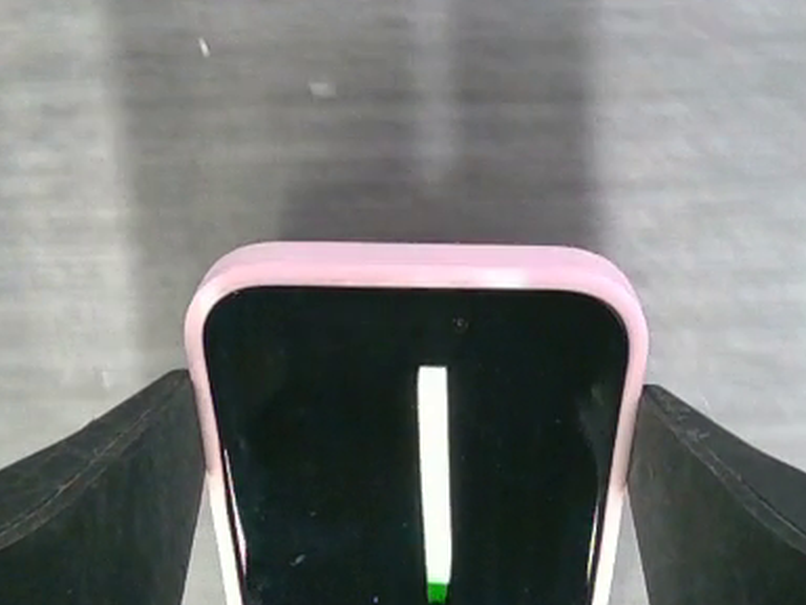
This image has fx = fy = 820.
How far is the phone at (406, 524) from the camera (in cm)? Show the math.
Actual span ~ 7.3 cm
Edge pixels: (215, 523), (618, 526)
Apparent span = sqrt((618 - 215)**2 + (526 - 523)**2) = 403 px
Depth = focal length * actual span / apparent span = 820 * 7.3 / 403 = 14.9 cm
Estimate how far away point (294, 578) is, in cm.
15.5
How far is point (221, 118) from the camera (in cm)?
14.9
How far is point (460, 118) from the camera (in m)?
0.149
